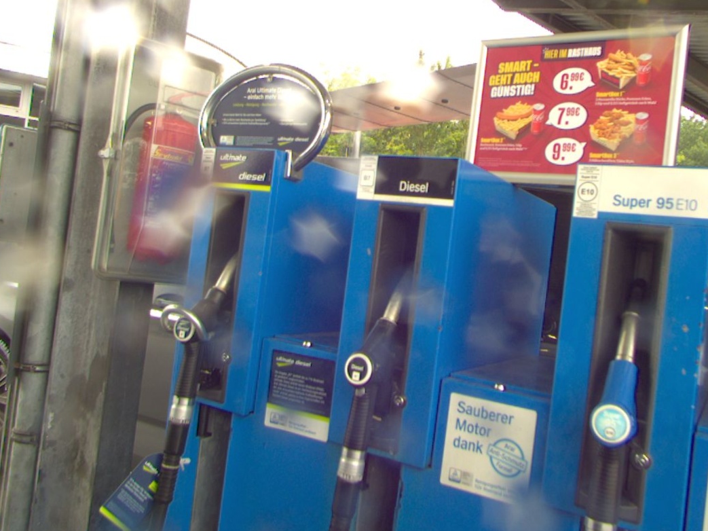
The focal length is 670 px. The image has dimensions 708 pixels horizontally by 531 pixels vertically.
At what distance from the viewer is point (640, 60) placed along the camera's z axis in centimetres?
119

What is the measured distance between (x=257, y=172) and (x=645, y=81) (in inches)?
32.5

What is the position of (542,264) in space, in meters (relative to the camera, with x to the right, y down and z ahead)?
(0.45, 0.00, 1.59)

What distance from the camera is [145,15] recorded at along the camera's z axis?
6.45ft

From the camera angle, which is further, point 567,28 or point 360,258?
point 360,258

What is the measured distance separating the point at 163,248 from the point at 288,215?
0.53 metres

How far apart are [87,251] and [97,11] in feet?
2.30

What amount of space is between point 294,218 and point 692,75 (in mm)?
798

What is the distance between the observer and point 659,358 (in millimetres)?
2181

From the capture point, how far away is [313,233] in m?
1.40

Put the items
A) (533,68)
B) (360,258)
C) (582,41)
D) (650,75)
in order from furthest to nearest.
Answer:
(360,258) > (582,41) > (533,68) > (650,75)

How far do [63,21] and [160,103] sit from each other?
21.8 inches

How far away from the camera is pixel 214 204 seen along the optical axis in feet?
5.28

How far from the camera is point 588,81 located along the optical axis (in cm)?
125

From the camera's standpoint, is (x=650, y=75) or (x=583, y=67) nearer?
(x=650, y=75)

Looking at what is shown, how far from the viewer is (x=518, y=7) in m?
1.39

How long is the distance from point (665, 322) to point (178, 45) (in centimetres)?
177

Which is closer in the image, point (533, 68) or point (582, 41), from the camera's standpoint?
point (533, 68)

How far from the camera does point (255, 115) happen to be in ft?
4.53

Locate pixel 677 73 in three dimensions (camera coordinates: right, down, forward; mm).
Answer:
(573, -327, 1166)

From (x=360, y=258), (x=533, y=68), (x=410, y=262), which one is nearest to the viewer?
(x=533, y=68)

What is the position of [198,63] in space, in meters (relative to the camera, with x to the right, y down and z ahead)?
(-0.44, -0.56, 1.91)

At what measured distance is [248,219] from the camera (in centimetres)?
136
